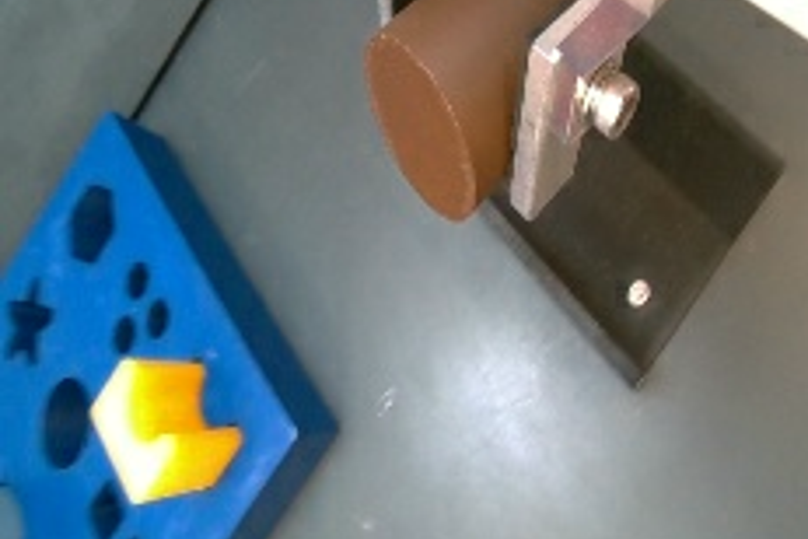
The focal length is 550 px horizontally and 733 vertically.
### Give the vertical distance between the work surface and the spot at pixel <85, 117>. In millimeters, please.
26 millimeters

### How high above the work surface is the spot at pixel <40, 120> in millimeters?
43 millimeters

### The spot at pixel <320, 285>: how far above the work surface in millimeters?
0 millimeters

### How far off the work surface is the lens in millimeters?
314 millimeters

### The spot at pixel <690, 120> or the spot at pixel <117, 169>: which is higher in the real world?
The spot at pixel <117, 169>

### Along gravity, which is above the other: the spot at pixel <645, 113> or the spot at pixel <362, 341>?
The spot at pixel <645, 113>

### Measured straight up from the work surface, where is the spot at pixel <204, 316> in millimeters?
50 millimeters

